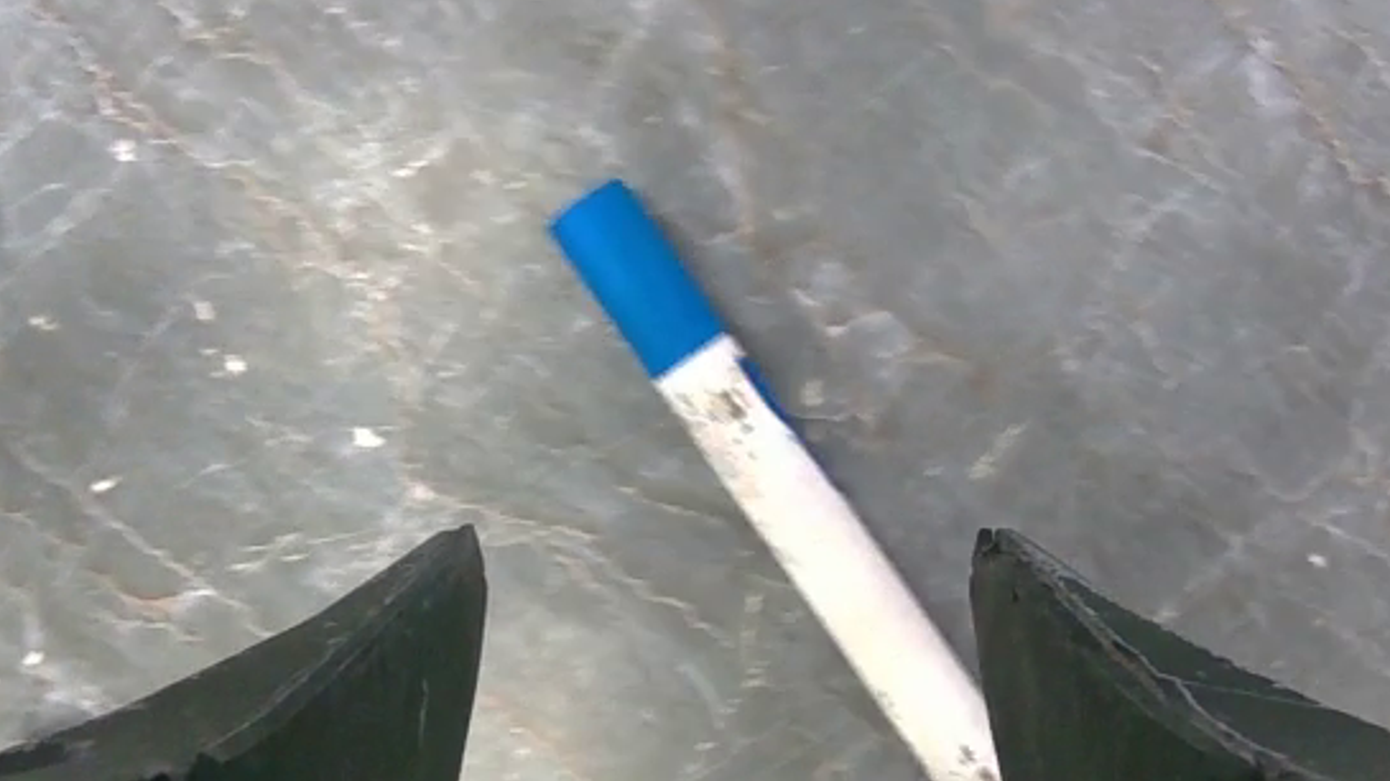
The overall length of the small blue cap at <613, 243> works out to 30 millimetres.
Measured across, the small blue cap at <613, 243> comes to 15 millimetres.
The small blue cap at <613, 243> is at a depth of 176 millimetres.
